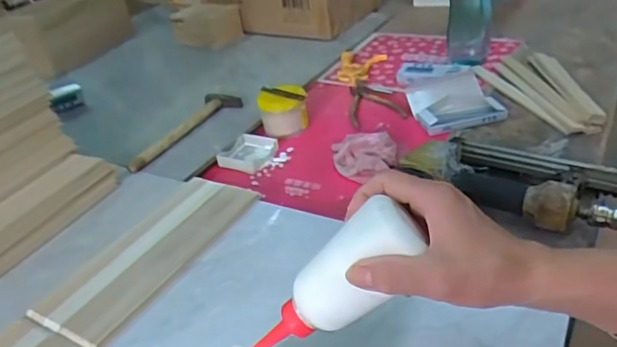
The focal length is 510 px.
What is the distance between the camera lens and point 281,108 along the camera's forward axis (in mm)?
823

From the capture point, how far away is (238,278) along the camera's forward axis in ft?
1.83

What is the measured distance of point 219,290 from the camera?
0.55m

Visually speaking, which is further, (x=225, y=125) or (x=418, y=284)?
(x=225, y=125)

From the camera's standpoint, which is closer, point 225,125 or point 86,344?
point 86,344

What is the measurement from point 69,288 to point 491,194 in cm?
48.1

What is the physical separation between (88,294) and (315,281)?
316 millimetres

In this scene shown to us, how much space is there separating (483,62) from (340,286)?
29.88 inches

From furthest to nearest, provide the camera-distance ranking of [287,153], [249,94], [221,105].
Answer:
[249,94] → [221,105] → [287,153]

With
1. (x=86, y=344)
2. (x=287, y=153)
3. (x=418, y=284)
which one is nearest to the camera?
(x=418, y=284)

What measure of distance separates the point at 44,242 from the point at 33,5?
2.796 feet

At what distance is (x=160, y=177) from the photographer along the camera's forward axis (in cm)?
75.3

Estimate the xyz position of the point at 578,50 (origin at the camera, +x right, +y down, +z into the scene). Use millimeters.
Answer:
(503, -229, 957)

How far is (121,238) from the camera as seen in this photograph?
63.4 cm

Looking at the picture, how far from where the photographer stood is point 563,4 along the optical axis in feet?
3.97

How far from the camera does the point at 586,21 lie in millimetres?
1090

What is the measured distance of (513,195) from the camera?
0.58 meters

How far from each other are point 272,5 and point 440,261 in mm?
983

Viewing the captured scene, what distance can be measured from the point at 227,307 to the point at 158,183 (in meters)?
0.28

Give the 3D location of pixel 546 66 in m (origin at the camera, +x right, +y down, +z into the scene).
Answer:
(0.430, -0.193, 0.930)

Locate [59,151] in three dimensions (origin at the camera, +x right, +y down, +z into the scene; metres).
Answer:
(-0.367, -0.032, 0.759)

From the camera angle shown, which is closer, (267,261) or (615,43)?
(267,261)

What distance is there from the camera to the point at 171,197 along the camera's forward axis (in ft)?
2.28
